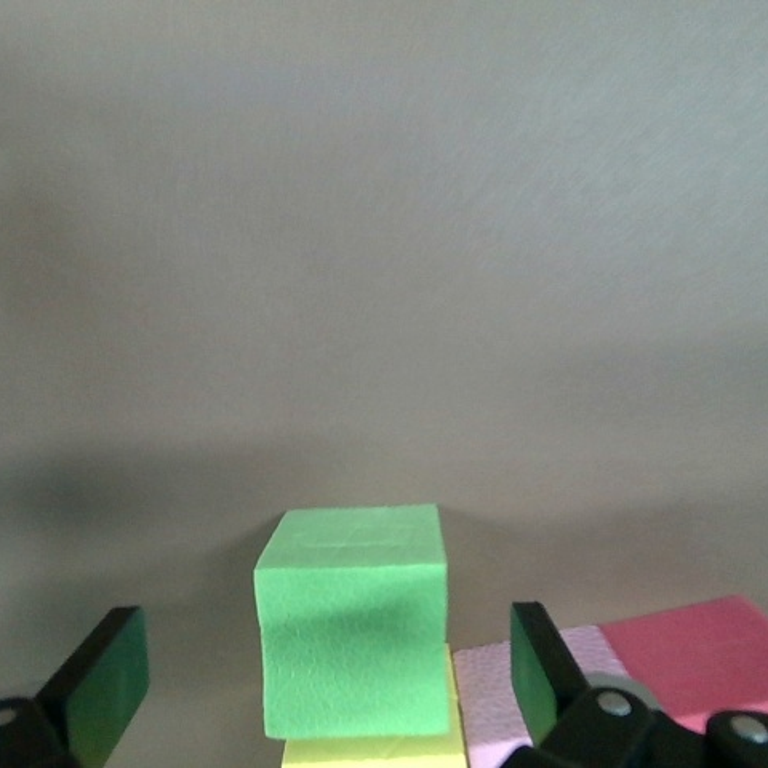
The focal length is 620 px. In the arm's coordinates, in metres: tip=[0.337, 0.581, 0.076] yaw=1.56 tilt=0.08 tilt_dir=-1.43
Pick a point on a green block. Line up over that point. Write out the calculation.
Green block: at (348, 580)
Spot straight below the gripper: (342, 571)
Gap right in the picture ≈ 0.002 m
Gap up in the picture ≈ -0.002 m
Picture right, in the arm's axes = (cos(yaw), sin(yaw)) = (cos(1.56), sin(1.56)) = (0.011, 1.000)
Picture up, in the arm's axes = (-sin(yaw), cos(yaw)) = (-1.000, 0.011)
Move = gap right × picture right + gap up × picture up = 0.002 × (0.011, 1.000) + (-0.002) × (-1.000, 0.011) = (0.002, 0.002) m
New position = tip + move = (0.337, 0.581) + (0.002, 0.002) = (0.339, 0.583) m
Distance to move = √(0.002² + 0.002²) = 0.003 m
Already lined up (within 0.02 m)? 0.003 < 0.02, so yes
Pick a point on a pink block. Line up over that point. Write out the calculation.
Pink block: at (708, 656)
Spot straight below the gripper: (342, 571)
Gap right in the picture ≈ 0.129 m
Gap up in the picture ≈ -0.049 m
Picture right, in the arm's axes = (cos(yaw), sin(yaw)) = (cos(1.56), sin(1.56)) = (0.011, 1.000)
Picture up, in the arm's axes = (-sin(yaw), cos(yaw)) = (-1.000, 0.011)
Move = gap right × picture right + gap up × picture up = 0.129 × (0.011, 1.000) + (-0.049) × (-1.000, 0.011) = (0.050, 0.128) m
New position = tip + move = (0.337, 0.581) + (0.050, 0.128) = (0.387, 0.709) m
Distance to move = √(0.050² + 0.128²) = 0.137 m
Already lined up (within 0.02 m)? 0.137 ≥ 0.02, so no
